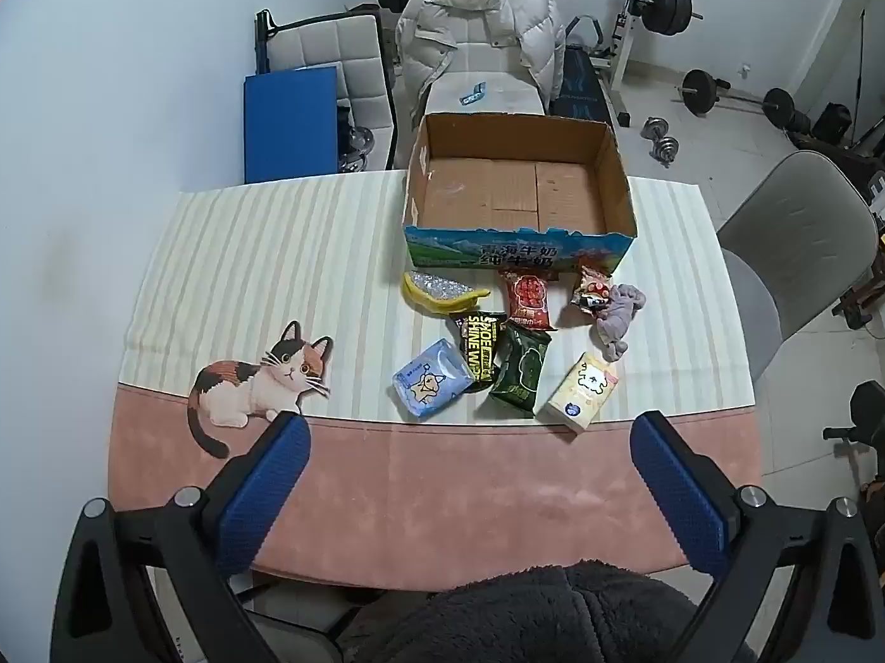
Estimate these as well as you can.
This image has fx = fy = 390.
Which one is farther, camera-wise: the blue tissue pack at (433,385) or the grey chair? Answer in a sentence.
My answer is the grey chair.
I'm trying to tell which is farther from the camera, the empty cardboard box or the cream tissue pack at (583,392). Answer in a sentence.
The farther one is the empty cardboard box.
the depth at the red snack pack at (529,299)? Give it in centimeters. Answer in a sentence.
I'd say 56.0 cm.
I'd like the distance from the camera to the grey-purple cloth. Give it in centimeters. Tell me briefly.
54.0 cm.
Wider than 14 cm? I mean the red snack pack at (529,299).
No.
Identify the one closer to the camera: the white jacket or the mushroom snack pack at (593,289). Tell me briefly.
Closer: the mushroom snack pack
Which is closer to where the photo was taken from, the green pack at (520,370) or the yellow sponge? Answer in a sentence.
It's the green pack.
